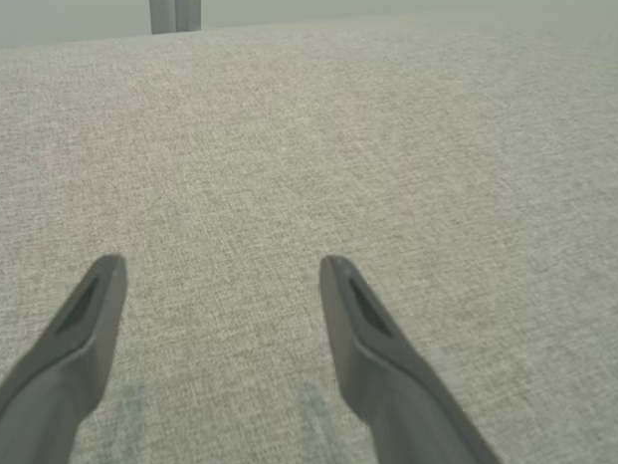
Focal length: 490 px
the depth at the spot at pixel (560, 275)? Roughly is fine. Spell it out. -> eighteen centimetres
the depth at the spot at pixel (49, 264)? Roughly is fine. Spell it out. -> fourteen centimetres
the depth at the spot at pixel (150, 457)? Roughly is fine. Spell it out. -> eleven centimetres
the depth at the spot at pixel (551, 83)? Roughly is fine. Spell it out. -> thirty centimetres
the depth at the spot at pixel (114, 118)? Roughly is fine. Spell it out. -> twenty centimetres
